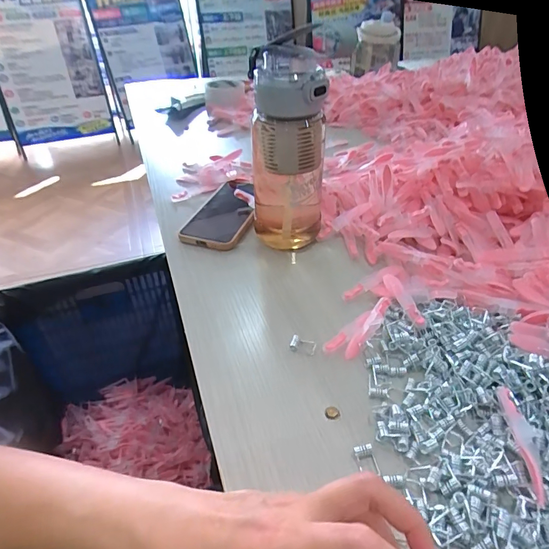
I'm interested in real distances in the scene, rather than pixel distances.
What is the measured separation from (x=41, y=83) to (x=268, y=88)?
1953 millimetres

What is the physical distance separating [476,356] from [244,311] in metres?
0.22

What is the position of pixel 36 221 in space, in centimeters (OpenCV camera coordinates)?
(-104.9, -23.4, 178.3)

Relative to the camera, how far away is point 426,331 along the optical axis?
0.37 meters

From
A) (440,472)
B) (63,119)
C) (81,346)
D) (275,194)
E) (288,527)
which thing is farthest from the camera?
(63,119)

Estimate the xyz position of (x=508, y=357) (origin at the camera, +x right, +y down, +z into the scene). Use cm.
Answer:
(19.1, 6.8, 32.9)

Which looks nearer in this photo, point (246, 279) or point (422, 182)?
point (246, 279)

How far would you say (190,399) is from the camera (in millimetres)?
1075

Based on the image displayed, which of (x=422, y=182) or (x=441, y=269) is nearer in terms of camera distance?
(x=441, y=269)

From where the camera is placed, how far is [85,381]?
1152 mm

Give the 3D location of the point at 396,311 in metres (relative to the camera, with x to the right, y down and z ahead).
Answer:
(0.119, 0.036, 0.395)

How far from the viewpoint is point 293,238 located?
49.3cm

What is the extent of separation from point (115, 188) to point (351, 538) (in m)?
2.06

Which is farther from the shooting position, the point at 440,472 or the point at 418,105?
the point at 418,105

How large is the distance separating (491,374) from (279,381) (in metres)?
0.17

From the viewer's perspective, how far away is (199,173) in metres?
0.63

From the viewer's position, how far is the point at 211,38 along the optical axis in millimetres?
1997

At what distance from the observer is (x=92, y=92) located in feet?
7.24

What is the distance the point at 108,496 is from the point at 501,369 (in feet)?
0.99

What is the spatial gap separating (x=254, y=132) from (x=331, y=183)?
152 mm

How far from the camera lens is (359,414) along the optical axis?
31.9 centimetres

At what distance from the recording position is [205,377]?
1.183 feet

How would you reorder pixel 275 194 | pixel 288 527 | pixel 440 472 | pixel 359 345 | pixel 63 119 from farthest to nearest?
pixel 63 119 → pixel 275 194 → pixel 359 345 → pixel 440 472 → pixel 288 527
